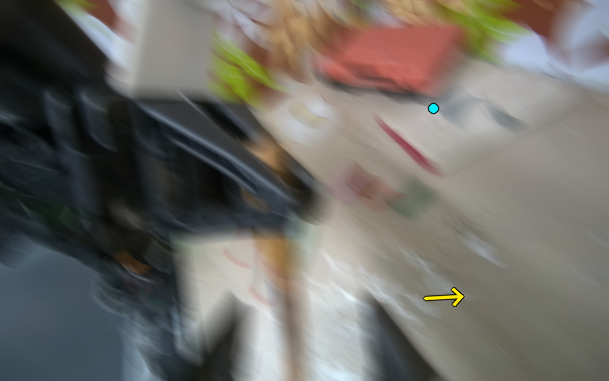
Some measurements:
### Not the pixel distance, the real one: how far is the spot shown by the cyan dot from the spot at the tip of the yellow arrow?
29.7 cm

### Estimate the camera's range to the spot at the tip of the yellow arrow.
24.2 cm

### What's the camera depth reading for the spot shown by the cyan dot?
39.1 cm

